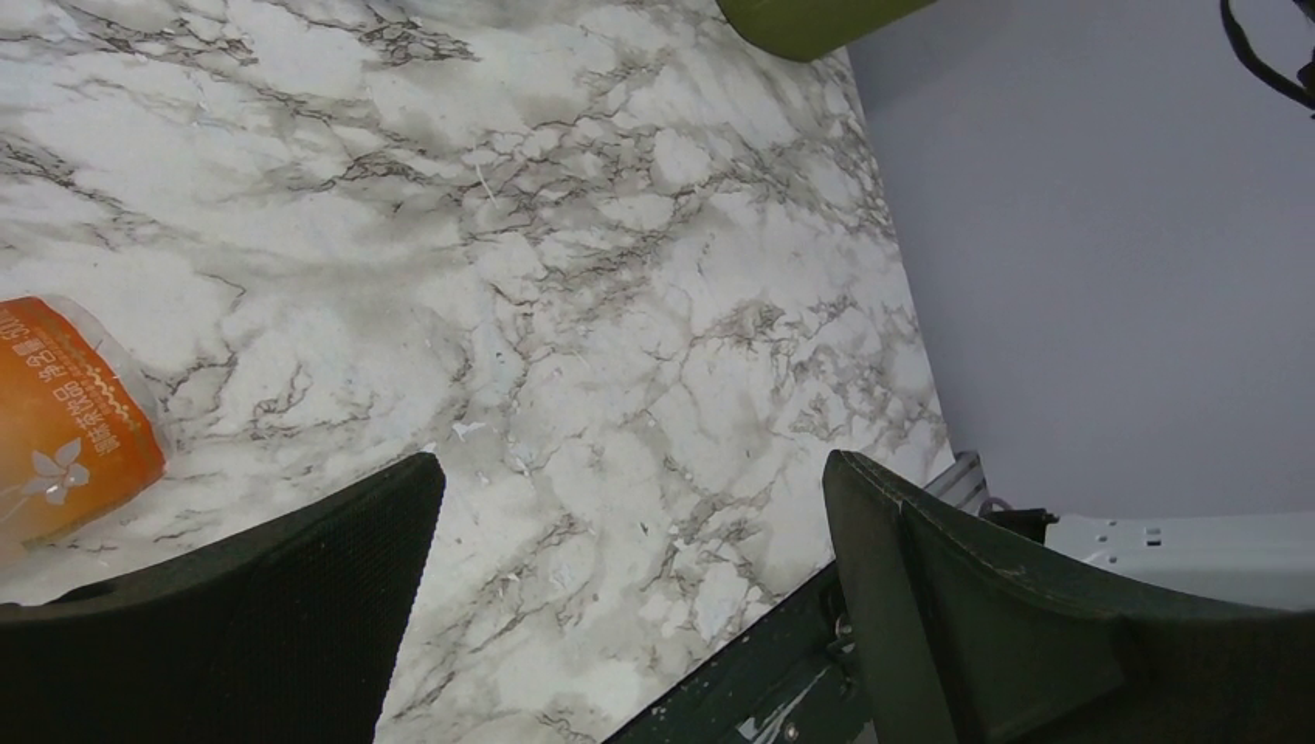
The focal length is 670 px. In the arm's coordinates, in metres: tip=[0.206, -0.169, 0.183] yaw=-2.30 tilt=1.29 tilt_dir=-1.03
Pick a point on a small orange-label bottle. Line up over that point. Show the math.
Small orange-label bottle: pixel (84, 445)
Going straight down, the gripper lands at: (322, 515)
Gap right in the picture ≈ -0.084 m
Gap up in the picture ≈ 0.008 m
Picture right, in the arm's axes = (cos(yaw), sin(yaw)) = (cos(-2.30), sin(-2.30)) = (-0.666, -0.746)
Picture up, in the arm's axes = (-sin(yaw), cos(yaw)) = (0.746, -0.666)
Move = gap right × picture right + gap up × picture up = -0.084 × (-0.666, -0.746) + 0.008 × (0.746, -0.666) = (0.062, 0.057) m
Goal = tip + move = (0.206, -0.169) + (0.062, 0.057) = (0.268, -0.112) m
Distance to move = √(0.062² + 0.057²) = 0.084 m
Lined up to begin with (within 0.02 m)? 0.084 ≥ 0.02, so no
